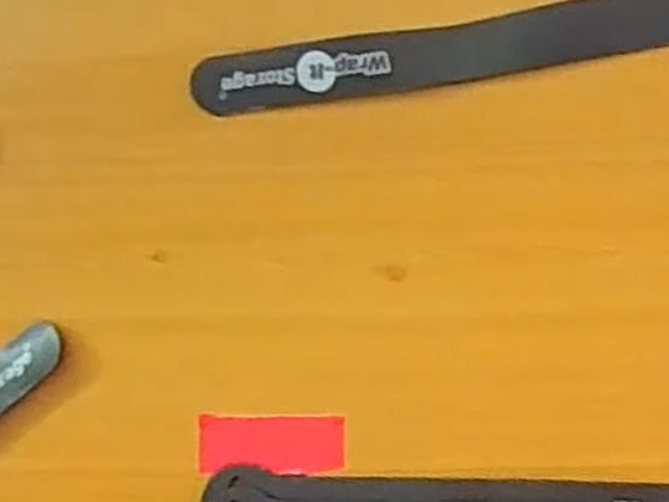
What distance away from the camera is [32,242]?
339 millimetres

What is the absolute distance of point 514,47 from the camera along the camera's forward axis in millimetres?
298

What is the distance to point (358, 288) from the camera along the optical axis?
308mm

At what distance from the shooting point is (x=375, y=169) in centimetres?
30.6

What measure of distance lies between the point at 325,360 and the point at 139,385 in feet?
0.209

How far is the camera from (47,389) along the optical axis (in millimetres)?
335

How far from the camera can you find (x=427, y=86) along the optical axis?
30.3cm

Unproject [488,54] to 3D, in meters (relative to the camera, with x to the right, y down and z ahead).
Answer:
(0.049, -0.063, 0.299)

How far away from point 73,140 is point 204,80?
5.1 cm

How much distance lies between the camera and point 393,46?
0.304 m

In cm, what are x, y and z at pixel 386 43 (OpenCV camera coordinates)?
(1.7, -6.6, 30.5)

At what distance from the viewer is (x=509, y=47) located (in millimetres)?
298

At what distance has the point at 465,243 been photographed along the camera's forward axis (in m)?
0.299

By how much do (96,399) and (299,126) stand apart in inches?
4.52

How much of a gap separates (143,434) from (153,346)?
0.030 m

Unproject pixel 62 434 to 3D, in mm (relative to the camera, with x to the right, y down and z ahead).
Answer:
(-90, 62, 337)
